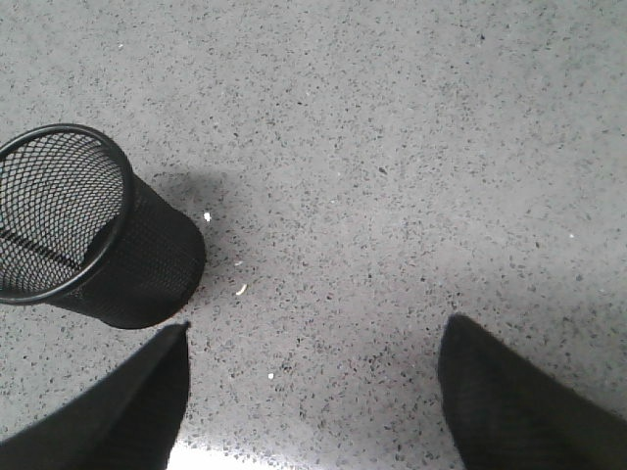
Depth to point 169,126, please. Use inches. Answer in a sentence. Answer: I'd say 13.6 in.
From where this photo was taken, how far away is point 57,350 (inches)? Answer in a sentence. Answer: I'd say 11.7 in.
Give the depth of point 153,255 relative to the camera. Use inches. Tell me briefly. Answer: Looks like 9.6 in.
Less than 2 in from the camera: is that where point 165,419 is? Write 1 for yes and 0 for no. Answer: 0
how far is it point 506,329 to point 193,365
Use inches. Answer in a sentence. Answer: I'd say 6.9 in.
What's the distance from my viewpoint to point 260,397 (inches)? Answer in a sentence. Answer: It's roughly 10.5 in from the lens.
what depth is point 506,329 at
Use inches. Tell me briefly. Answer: Roughly 10.3 in.
